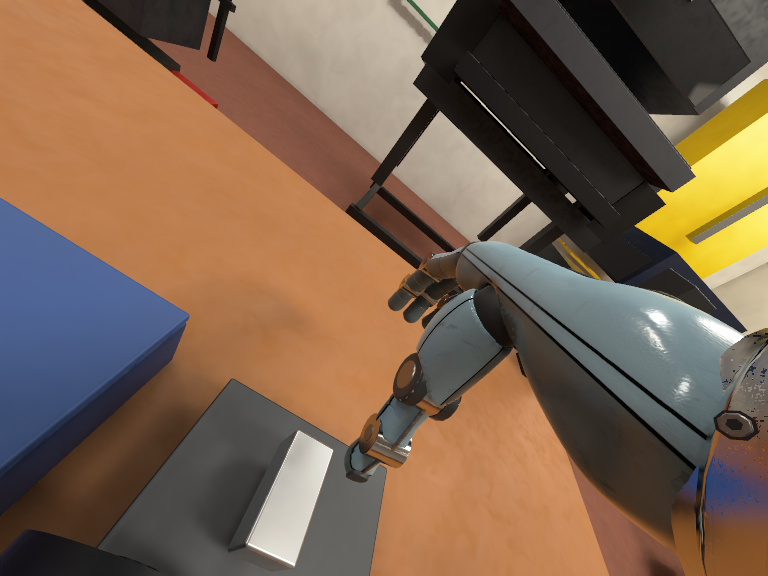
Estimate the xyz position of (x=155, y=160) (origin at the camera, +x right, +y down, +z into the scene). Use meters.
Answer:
(-0.307, -0.171, 0.368)

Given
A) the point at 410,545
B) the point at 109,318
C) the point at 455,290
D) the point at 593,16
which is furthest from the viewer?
the point at 455,290

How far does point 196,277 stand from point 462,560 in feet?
1.36

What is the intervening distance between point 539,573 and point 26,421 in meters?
0.51

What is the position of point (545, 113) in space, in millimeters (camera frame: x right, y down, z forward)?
(855, -924, 1450)

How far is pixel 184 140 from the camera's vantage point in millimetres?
429

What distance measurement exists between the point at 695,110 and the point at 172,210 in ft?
7.46

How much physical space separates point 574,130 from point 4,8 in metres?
1.94

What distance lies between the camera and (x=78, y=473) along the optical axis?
17.1 cm

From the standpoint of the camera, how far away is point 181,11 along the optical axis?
1.25 meters

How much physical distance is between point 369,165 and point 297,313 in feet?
12.90

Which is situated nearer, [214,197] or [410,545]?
[410,545]

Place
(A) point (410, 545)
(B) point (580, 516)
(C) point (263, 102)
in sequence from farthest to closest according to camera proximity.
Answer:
1. (C) point (263, 102)
2. (B) point (580, 516)
3. (A) point (410, 545)

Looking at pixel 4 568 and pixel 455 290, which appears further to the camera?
pixel 455 290

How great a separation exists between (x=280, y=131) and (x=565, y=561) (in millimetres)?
3317

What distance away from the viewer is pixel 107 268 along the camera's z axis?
0.19 metres

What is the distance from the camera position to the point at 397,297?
0.782 feet

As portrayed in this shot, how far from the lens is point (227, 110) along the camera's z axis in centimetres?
234.2

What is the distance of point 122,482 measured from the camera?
0.18 m

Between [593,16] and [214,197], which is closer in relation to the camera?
[214,197]

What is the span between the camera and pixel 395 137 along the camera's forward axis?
13.378 feet

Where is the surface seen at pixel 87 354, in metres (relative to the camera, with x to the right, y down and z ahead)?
(-0.167, 0.037, 0.154)

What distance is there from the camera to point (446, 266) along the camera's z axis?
0.17m
